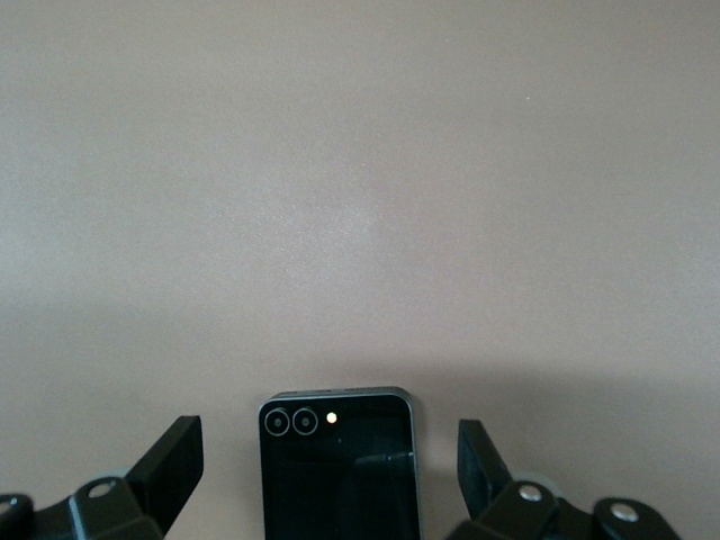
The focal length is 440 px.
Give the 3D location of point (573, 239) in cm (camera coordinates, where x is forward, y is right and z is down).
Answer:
(20.7, 10.0, -1.6)

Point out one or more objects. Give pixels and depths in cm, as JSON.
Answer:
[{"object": "small squarish black phone", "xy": [339, 464], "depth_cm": 19.9}]

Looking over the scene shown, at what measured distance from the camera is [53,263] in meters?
0.239

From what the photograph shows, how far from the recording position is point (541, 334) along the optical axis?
205 mm

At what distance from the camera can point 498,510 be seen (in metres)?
0.099

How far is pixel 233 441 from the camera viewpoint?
0.717ft

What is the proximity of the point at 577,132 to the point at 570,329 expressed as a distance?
0.095m

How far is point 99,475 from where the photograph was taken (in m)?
0.225

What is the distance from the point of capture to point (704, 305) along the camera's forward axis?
19.7 cm

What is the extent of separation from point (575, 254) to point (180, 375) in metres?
0.206

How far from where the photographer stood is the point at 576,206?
208mm

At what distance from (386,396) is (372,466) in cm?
3.2

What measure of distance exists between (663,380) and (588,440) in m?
0.043

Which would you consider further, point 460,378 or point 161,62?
point 161,62

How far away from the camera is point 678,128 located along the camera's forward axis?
8.06 inches

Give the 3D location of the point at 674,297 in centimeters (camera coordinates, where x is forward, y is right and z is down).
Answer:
(19.9, 14.4, 1.2)

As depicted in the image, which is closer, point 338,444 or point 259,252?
point 338,444
